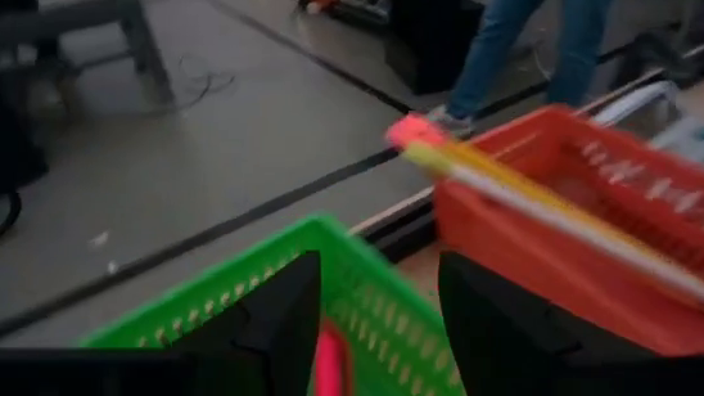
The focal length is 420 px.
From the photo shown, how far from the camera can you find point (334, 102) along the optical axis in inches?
85.04

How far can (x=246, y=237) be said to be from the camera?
140.7cm

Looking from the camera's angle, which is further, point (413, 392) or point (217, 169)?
point (217, 169)

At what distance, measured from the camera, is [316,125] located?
1.990 metres

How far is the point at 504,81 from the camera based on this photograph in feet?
7.227

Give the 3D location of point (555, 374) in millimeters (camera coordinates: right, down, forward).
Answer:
(28, 25, 58)

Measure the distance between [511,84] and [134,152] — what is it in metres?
1.886

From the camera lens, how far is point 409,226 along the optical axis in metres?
0.235

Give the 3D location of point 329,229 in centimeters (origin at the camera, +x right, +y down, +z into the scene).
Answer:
(-1.0, 1.4, 18.2)

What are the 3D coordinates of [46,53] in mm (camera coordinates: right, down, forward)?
(-1625, -770, 2188)

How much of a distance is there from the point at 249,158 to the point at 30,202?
871mm

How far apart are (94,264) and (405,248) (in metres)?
1.425

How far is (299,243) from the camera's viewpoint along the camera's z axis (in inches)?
7.29

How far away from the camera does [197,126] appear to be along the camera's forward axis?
2026 millimetres

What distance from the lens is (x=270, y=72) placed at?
2.501 metres

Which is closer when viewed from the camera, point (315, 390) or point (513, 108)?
point (315, 390)

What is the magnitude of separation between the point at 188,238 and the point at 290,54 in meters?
1.692

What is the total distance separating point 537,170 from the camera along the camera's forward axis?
0.270 m

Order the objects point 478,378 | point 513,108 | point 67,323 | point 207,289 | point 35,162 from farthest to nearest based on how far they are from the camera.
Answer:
point 513,108 > point 35,162 > point 67,323 > point 207,289 > point 478,378

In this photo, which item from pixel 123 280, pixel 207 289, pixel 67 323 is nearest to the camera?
pixel 207 289

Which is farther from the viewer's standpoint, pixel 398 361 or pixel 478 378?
pixel 398 361

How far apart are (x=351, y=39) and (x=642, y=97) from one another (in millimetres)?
2814

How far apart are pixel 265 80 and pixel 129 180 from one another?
3.375 feet
